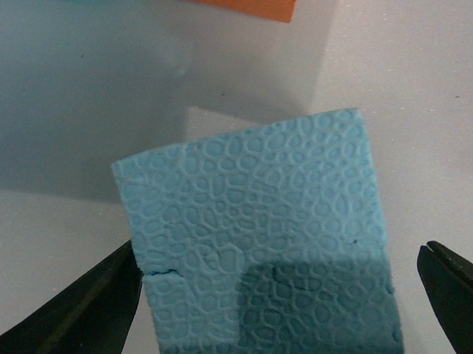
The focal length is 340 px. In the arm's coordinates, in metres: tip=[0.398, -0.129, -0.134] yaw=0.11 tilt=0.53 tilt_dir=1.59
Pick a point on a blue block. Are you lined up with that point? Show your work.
Blue block: at (253, 244)
Spot straight below the gripper: (278, 251)
Error right in the picture ≈ -0.009 m
Error up in the picture ≈ 0.006 m
Picture right, in the arm's axes = (cos(yaw), sin(yaw)) = (cos(0.11), sin(0.11)) = (0.994, 0.110)
Picture up, in the arm's axes = (-sin(yaw), cos(yaw)) = (-0.110, 0.994)
Move = error right × picture right + error up × picture up = -0.009 × (0.994, 0.110) + 0.006 × (-0.110, 0.994) = (-0.010, 0.005) m
Target = tip + move = (0.398, -0.129) + (-0.010, 0.005) = (0.388, -0.124) m
Length of the move = √((-0.010)² + 0.005²) = 0.011 m
Lined up (within 0.02 m)? 0.011 < 0.02, so yes
